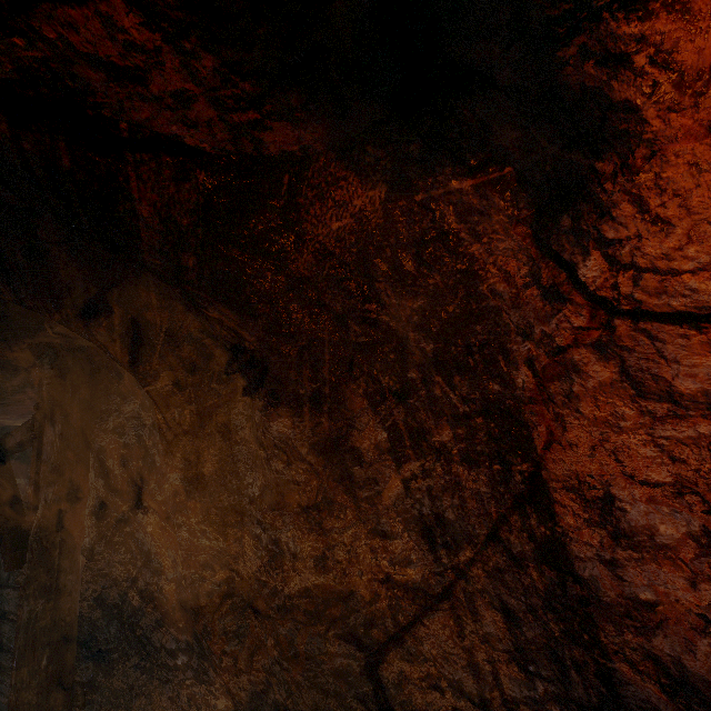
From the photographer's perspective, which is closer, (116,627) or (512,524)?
(512,524)

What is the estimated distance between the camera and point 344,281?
202 cm

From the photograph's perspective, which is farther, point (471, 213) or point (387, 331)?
point (387, 331)

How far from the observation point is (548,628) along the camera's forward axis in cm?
155

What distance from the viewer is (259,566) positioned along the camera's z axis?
7.41ft

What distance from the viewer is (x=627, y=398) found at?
4.52 ft

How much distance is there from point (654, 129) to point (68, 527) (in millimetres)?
4494

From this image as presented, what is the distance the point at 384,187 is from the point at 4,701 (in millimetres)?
5906

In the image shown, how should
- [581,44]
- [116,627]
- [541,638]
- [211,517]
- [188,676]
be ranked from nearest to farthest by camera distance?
[581,44] < [541,638] < [211,517] < [188,676] < [116,627]

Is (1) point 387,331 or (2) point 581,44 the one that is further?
(1) point 387,331

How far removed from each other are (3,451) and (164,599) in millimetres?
2680

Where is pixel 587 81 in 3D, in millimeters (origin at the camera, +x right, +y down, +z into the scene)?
(837, -989, 1284)

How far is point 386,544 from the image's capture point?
197 centimetres

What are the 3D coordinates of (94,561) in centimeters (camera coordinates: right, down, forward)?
(-274, 216, 373)

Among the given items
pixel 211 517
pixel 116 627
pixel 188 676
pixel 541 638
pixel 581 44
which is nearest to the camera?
pixel 581 44

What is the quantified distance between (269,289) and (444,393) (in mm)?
1096

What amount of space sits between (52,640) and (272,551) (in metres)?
2.16

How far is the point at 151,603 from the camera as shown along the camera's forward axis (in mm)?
3283

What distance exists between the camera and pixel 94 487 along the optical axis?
152 inches

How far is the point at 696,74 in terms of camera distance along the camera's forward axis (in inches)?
44.4

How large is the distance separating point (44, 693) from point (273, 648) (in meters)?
2.01

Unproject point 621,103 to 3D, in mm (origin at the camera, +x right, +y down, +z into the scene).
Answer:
(925, -875, 1236)

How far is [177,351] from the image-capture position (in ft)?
8.17
